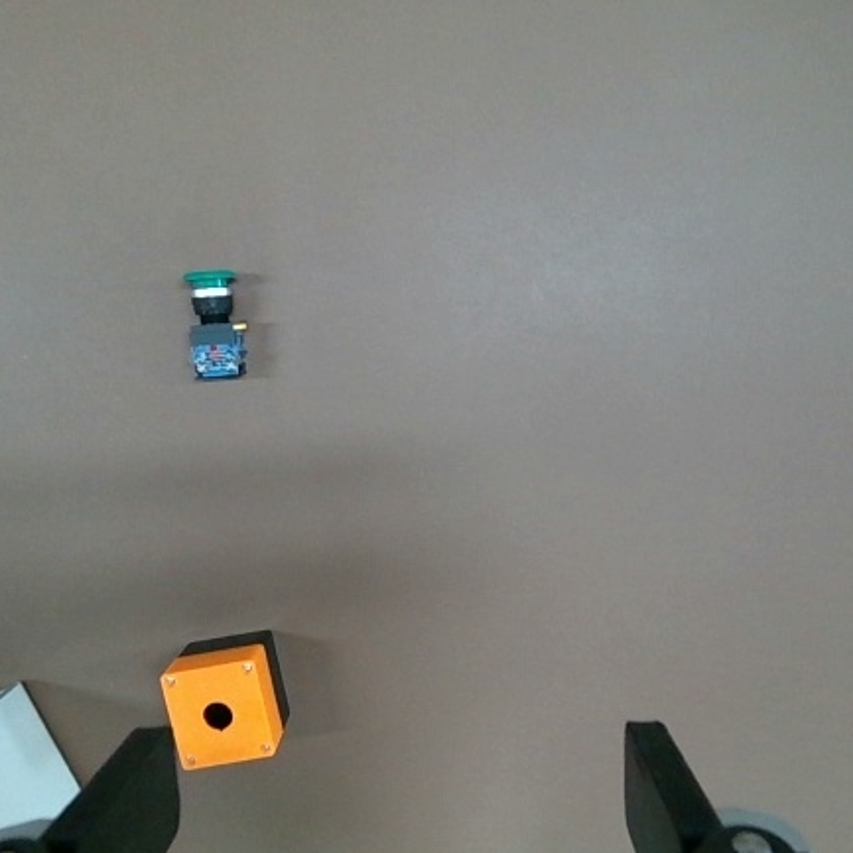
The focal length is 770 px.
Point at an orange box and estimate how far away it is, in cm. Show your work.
Position in the image: (221, 688)
Endpoints: (213, 639), (237, 760)
Size in pixels = √((237 − 213)² + (760 − 639)²) = 123 px
True size ≈ 9.7 cm
Depth = focal length × true size / size in pixels = 770 × 9.7 / 123 = 60.7 cm
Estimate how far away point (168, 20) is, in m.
0.55
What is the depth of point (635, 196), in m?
0.58
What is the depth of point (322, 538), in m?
0.61
